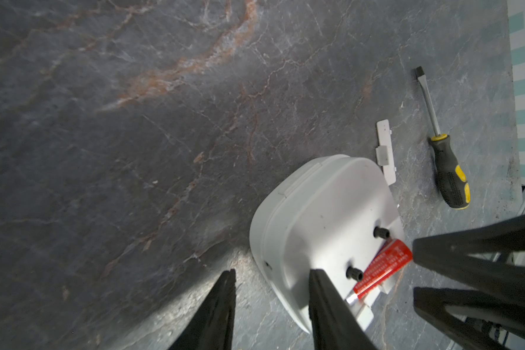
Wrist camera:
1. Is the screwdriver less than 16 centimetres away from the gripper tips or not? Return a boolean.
False
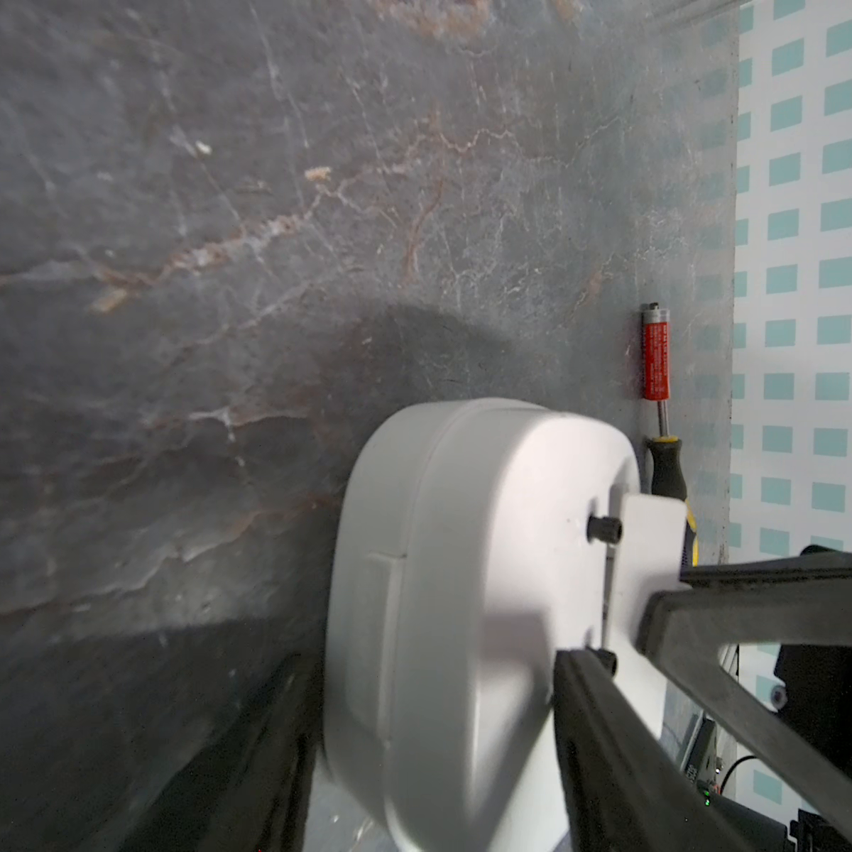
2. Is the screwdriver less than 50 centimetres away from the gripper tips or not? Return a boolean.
True
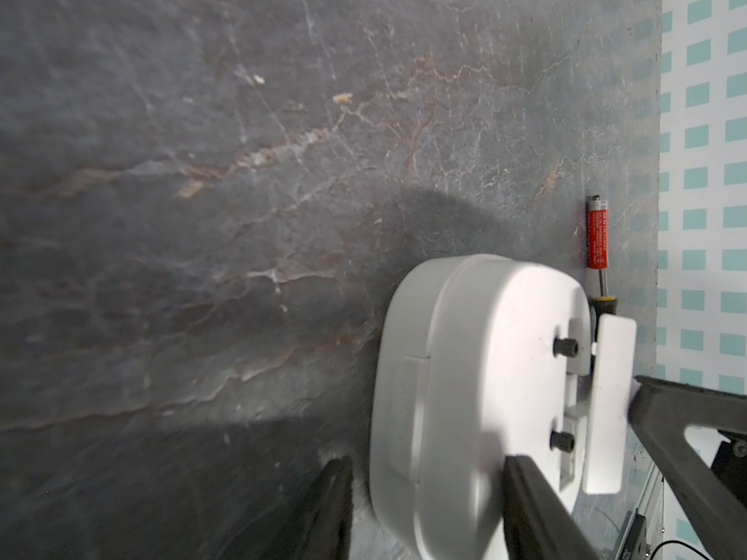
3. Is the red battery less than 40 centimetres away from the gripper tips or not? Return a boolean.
True
